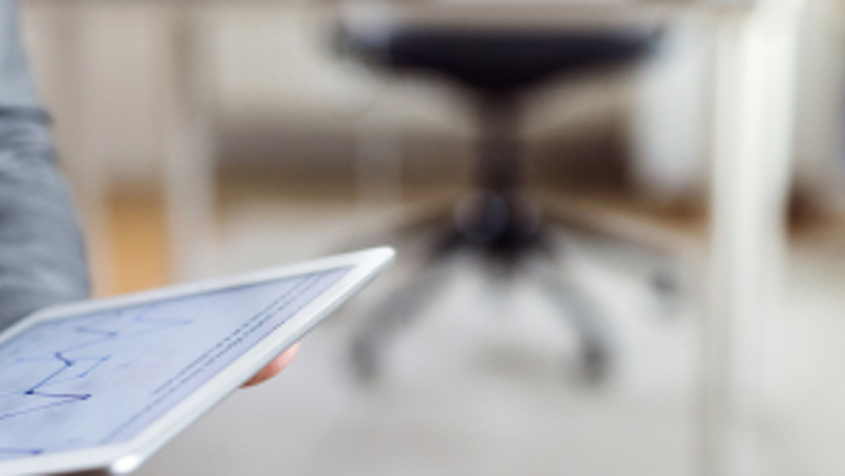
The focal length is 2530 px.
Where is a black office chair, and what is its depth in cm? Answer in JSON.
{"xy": [499, 173], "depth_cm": 434.2}
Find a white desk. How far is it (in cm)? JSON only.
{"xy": [739, 116], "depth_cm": 326.1}
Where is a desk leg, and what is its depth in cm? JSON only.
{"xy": [742, 240], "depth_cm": 335.4}
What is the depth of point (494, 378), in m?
4.000
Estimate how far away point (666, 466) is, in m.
3.614
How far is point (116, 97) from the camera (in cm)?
538.1
